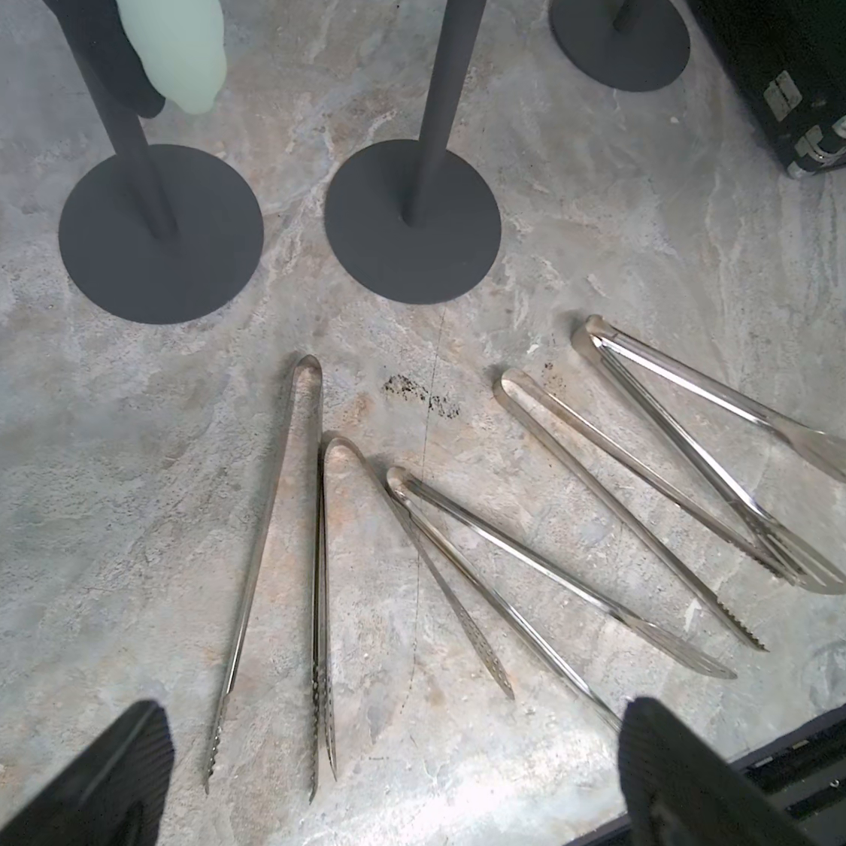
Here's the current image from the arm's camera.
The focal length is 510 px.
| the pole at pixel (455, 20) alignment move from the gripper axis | right by 3.2 centimetres, up by 14.5 centimetres |
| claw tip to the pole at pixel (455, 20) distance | 29.4 centimetres |
